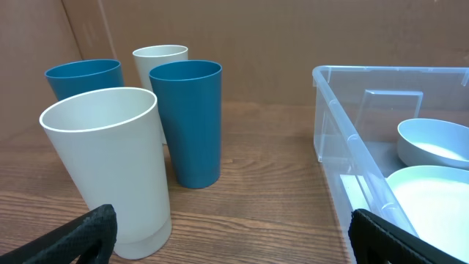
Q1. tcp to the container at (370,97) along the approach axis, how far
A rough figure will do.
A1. 31 cm.

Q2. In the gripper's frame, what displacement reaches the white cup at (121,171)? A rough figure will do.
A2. 9 cm to the left, 4 cm down, 9 cm forward.

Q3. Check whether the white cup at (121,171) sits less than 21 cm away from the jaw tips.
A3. Yes.

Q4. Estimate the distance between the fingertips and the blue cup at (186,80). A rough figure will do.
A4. 19 cm.

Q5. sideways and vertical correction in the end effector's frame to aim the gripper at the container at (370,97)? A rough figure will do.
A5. 23 cm to the right, 5 cm down.

